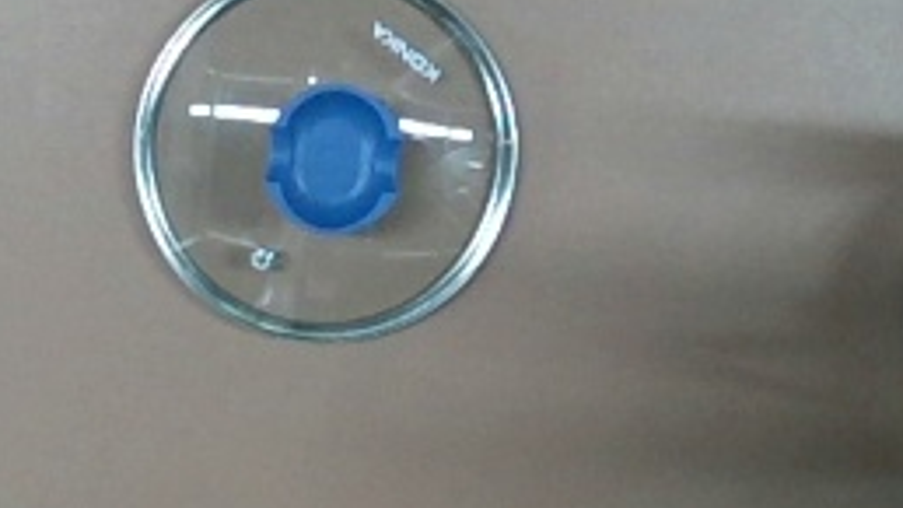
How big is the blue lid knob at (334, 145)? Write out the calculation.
Real size ≈ 6.0 cm
Opposite edges: (328, 228), (339, 85)
Size in pixels = √((339 − 328)² + (228 − 85)²) = 143 px
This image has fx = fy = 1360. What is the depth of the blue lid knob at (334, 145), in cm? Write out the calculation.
Distance from the camera = focal length × real size ÷ size in pixels = 1360 × 6.0 ÷ 143 = 57.1 cm
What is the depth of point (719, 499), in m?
0.654
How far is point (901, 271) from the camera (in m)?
0.641
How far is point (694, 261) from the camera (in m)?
0.636
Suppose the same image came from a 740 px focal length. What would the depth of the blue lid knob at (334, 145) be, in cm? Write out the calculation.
Distance from the camera = focal length × real size ÷ size in pixels = 740 × 6.0 ÷ 143 = 31.0 cm
